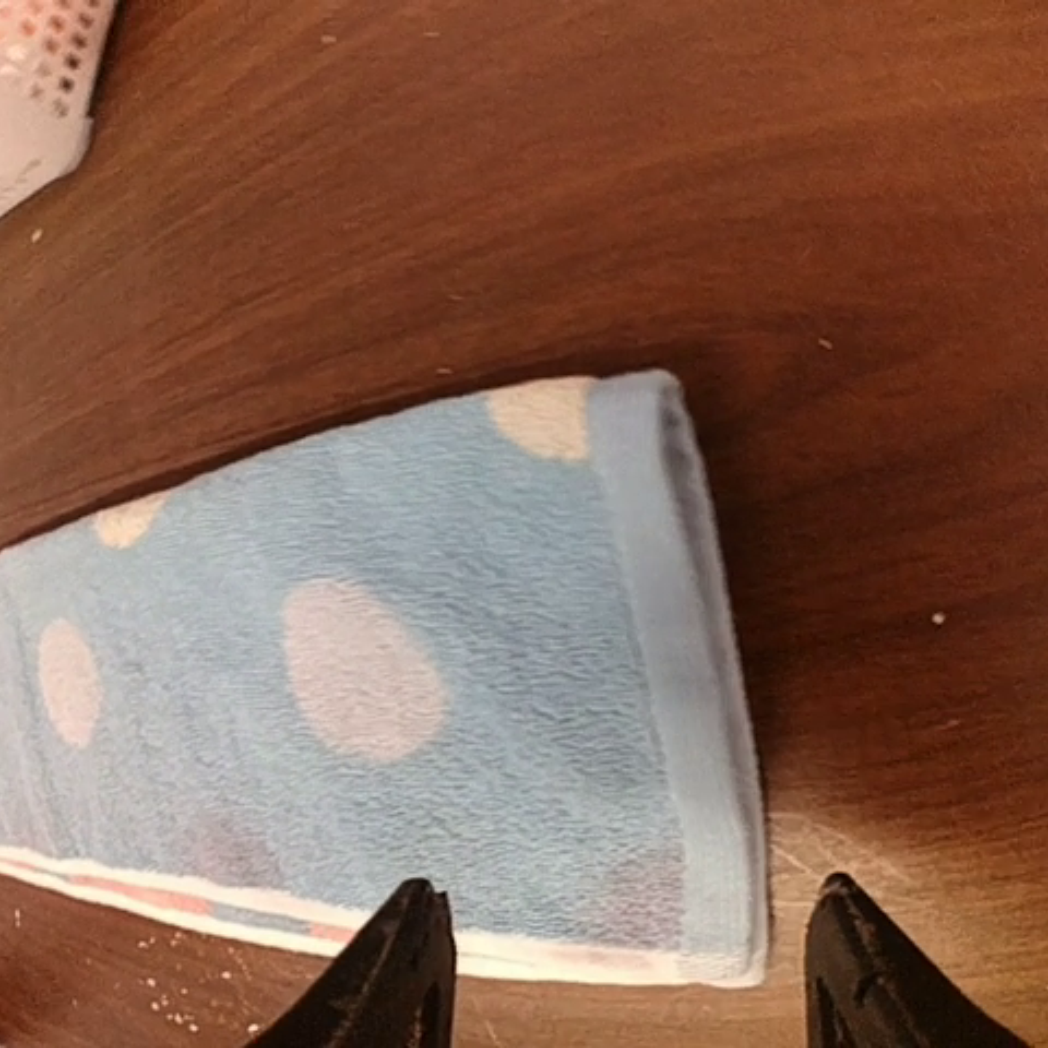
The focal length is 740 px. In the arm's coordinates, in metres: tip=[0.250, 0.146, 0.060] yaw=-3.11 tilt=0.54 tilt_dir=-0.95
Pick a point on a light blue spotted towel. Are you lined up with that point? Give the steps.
Light blue spotted towel: at (420, 642)
Spot straight below the gripper: (697, 813)
Error right in the picture ≈ -0.058 m
Error up in the picture ≈ 0.031 m
Picture right, in the arm's axes = (cos(yaw), sin(yaw)) = (cos(-3.11), sin(-3.11)) = (-1.000, -0.032)
Picture up, in the arm's axes = (-sin(yaw), cos(yaw)) = (0.032, -1.000)
Move = error right × picture right + error up × picture up = -0.058 × (-1.000, -0.032) + 0.031 × (0.032, -1.000) = (0.059, -0.029) m
Target = tip + move = (0.250, 0.146) + (0.059, -0.029) = (0.309, 0.117) m
Length of the move = √(0.059² + (-0.029)²) = 0.066 m
Lined up (within 0.02 m)? 0.066 ≥ 0.02, so no
